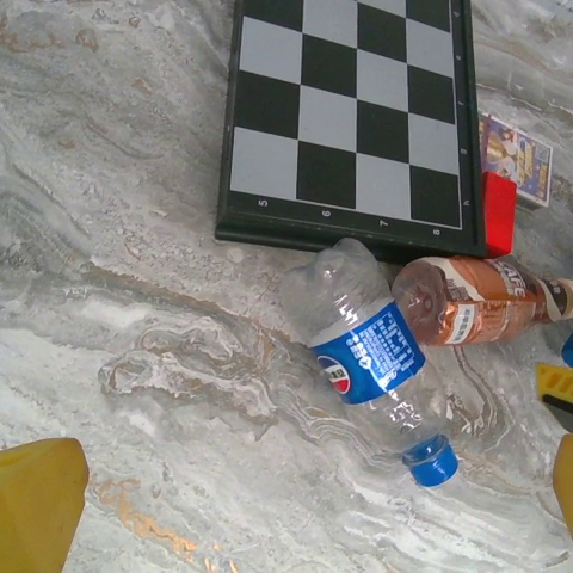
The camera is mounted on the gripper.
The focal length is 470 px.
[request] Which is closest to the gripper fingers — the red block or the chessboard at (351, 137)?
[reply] chessboard
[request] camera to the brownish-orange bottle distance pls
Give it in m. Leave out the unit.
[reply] 0.283
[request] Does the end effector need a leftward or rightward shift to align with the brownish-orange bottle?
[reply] right
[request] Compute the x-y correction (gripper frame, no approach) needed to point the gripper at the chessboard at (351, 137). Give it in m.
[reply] 0.022 right; 0.028 up
